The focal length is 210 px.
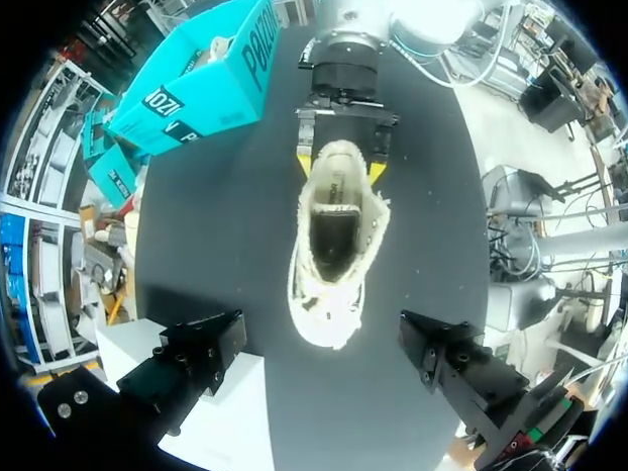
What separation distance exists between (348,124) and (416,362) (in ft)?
1.103

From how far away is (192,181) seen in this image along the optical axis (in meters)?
0.342

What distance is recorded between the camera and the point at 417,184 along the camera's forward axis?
287 millimetres

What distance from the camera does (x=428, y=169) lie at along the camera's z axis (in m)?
0.287

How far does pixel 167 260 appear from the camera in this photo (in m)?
0.332

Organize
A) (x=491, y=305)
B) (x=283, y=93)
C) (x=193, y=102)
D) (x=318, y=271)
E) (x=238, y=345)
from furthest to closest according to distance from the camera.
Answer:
(x=491, y=305) > (x=283, y=93) > (x=193, y=102) > (x=318, y=271) > (x=238, y=345)

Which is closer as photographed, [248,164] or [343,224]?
[343,224]

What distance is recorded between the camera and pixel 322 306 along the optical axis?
0.212 meters

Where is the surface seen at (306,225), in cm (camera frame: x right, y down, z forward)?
(-0.7, -0.9, 20.5)

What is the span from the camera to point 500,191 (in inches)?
27.43

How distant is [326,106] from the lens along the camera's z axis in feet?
0.795

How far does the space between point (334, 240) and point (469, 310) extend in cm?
24.6

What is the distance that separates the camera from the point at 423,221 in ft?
0.914

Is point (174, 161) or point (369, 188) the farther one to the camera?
point (174, 161)

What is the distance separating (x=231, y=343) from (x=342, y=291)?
0.137 m

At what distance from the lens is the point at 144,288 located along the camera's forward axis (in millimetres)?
335

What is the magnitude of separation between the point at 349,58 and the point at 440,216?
0.245 metres

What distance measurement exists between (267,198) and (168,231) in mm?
214

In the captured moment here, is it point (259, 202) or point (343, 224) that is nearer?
point (343, 224)

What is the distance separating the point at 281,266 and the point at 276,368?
0.162 metres

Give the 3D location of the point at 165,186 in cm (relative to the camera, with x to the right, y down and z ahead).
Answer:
(-30.7, -10.2, 35.4)

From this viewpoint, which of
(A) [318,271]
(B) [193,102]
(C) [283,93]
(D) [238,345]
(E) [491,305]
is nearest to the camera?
(D) [238,345]

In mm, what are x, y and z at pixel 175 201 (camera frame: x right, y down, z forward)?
(-267, -66, 344)
